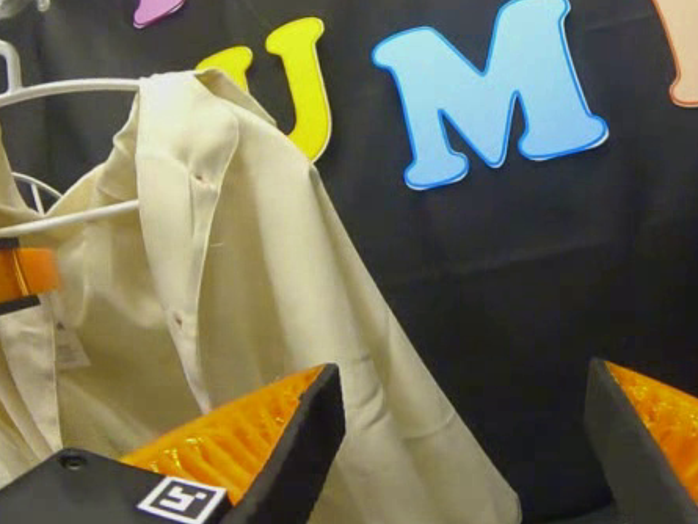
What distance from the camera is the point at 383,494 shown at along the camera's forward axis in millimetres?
329

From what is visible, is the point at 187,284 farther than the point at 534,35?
No

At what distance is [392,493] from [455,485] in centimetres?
6.8

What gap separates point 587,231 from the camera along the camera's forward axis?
0.765 meters

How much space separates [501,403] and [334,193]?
0.561 metres

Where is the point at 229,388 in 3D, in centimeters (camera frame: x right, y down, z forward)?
(-7.6, 9.1, 30.2)

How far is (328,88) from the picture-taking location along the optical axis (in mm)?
851

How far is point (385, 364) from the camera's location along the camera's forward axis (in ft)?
1.146

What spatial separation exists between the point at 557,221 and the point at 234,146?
0.637m

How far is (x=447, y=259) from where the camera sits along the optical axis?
0.868 metres

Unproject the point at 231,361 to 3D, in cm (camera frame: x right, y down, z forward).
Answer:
(-7.4, 7.2, 30.4)

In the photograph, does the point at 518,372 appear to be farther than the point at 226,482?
Yes

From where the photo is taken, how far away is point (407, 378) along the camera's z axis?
1.183ft

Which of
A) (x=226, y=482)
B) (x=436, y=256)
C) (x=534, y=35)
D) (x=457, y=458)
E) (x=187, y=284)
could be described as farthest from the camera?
(x=436, y=256)

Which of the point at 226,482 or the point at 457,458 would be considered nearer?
the point at 226,482

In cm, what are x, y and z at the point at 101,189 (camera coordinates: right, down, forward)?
(-17.0, -4.5, 30.9)

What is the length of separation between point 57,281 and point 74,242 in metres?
0.033

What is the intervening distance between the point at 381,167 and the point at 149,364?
24.69 inches

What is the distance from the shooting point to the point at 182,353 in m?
0.285

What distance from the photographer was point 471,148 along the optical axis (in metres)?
0.783

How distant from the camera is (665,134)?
661 millimetres

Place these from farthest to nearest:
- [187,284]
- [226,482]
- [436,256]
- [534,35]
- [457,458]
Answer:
[436,256] → [534,35] → [457,458] → [187,284] → [226,482]

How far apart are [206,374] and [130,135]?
0.170m
